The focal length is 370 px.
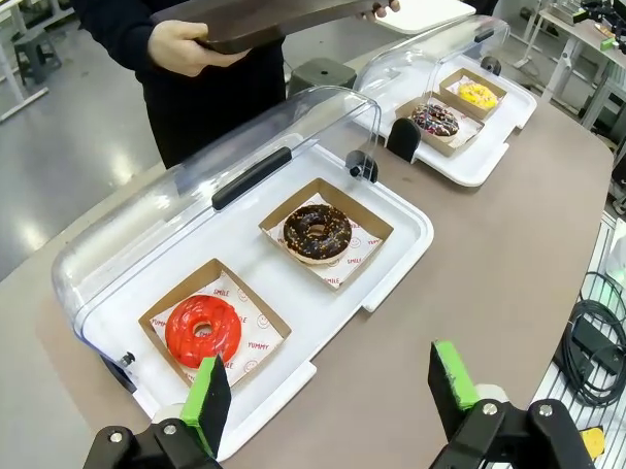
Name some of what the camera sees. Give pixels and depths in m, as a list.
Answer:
- red donut (203, 329): 0.420 m

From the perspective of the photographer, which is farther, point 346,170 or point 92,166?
point 92,166

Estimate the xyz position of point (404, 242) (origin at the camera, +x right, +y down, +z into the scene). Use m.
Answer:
(0.132, 0.012, 0.529)

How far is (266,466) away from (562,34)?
472.7cm

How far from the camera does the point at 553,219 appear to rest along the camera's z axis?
59.2cm

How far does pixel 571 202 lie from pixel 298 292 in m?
0.572

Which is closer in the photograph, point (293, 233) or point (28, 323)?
point (293, 233)

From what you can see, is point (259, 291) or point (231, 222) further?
point (231, 222)

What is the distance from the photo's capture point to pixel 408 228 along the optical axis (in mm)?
539

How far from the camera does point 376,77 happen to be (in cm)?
57.2

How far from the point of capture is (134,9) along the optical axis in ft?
1.324

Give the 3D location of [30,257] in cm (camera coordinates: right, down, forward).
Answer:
(-126.4, 9.3, 133.3)

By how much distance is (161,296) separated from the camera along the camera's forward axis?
1.517ft

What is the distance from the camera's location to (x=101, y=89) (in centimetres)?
219.9

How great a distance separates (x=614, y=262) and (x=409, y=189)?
60.9cm

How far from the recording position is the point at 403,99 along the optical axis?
57.9cm

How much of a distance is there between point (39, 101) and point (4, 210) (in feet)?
3.583

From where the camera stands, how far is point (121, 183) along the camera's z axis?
67.86 inches
